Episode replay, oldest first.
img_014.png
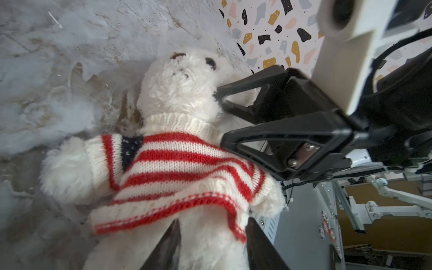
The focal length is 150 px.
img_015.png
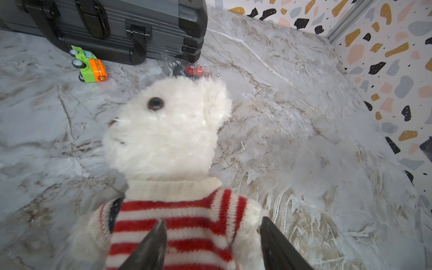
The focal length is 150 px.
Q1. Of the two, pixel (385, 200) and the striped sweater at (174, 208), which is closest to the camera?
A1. the striped sweater at (174, 208)

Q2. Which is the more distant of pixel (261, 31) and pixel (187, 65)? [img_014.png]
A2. pixel (261, 31)

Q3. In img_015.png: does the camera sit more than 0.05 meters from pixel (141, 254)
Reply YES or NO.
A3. YES

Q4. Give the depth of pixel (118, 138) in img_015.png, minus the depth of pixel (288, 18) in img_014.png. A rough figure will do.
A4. -0.37 meters

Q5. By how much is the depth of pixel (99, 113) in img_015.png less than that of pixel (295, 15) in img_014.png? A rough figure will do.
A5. 0.27 meters

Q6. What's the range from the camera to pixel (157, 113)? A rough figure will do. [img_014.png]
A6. 0.13 meters

